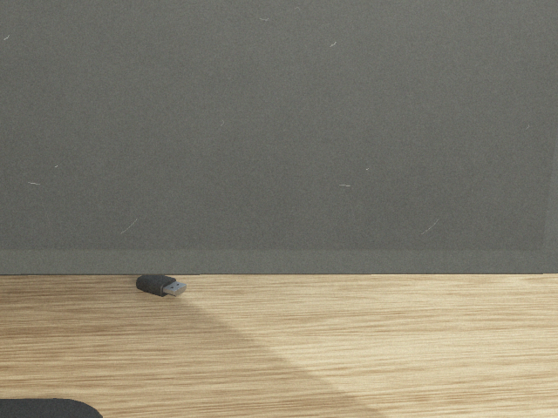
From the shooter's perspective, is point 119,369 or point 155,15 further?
point 119,369

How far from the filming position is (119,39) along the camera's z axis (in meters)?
0.398

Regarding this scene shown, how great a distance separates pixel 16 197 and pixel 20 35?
0.063 metres

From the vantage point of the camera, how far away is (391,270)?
17.34 inches

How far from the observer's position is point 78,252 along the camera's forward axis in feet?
1.392

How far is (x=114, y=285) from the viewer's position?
27.75 inches

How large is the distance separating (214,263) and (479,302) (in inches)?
12.39

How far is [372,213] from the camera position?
43.1cm

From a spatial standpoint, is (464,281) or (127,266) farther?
(464,281)

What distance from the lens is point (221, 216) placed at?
1.393 ft

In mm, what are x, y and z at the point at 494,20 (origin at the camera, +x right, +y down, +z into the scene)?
(83, -73, 409)

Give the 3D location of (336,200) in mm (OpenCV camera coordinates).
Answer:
(23, -3, 427)

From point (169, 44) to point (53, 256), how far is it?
0.319 feet

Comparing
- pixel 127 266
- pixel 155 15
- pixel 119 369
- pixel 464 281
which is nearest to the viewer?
pixel 155 15

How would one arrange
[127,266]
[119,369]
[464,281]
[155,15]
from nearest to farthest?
[155,15] → [127,266] → [119,369] → [464,281]

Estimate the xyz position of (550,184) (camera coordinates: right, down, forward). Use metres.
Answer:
(0.111, -0.010, 0.435)

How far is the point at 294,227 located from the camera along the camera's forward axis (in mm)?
429

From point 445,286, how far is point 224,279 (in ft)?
0.494

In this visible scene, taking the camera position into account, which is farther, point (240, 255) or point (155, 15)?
point (240, 255)

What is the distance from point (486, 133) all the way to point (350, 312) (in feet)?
0.900

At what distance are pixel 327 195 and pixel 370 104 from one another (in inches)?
1.60

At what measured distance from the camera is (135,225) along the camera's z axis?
42.2cm

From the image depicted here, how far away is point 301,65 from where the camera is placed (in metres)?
0.408
